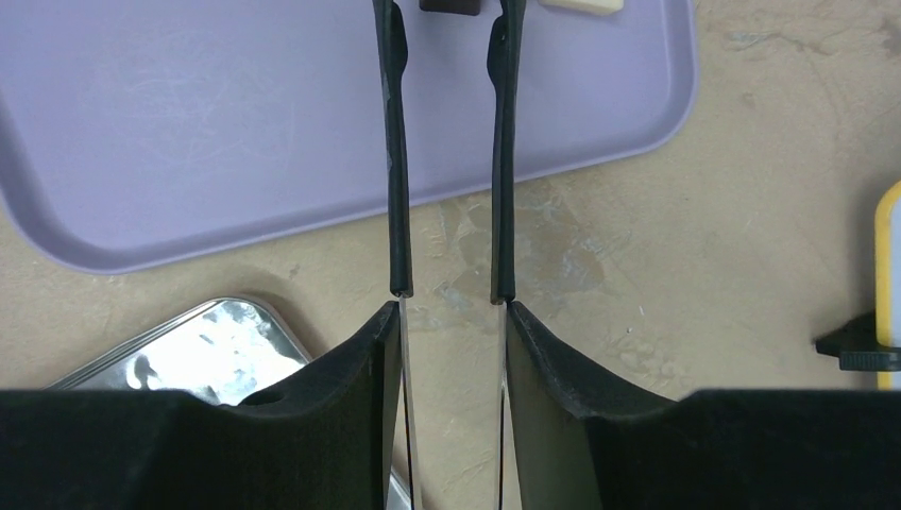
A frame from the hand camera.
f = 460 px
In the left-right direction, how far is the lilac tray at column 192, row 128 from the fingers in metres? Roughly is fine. That's 0.11 m to the left.
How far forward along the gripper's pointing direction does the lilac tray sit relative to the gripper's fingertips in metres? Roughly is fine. Still 0.09 m.
